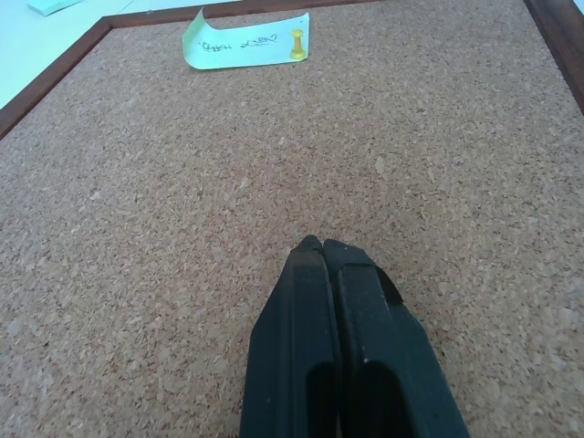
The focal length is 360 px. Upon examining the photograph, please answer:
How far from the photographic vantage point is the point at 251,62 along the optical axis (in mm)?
186

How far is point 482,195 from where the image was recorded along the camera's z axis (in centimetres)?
11.1

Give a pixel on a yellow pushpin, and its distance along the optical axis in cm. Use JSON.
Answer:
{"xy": [297, 44], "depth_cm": 18.8}

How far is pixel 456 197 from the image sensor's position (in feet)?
0.37

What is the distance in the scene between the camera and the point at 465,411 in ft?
0.25

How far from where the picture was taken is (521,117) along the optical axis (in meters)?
0.13

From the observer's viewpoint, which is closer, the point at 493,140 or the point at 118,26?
the point at 493,140

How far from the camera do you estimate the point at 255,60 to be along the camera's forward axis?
0.611 ft

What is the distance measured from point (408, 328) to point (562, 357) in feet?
0.14

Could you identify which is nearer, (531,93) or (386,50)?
(531,93)

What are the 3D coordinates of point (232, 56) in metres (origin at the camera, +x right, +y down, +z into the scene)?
(-0.033, -0.090, 0.193)

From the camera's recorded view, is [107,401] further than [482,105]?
No

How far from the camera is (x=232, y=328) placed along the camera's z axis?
0.318ft

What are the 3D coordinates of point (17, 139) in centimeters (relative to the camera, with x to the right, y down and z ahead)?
(-13.9, -4.1, 17.8)

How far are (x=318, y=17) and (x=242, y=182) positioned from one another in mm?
136

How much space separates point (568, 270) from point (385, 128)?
0.08m

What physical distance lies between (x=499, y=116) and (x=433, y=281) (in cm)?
7.7

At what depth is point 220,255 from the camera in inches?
4.43
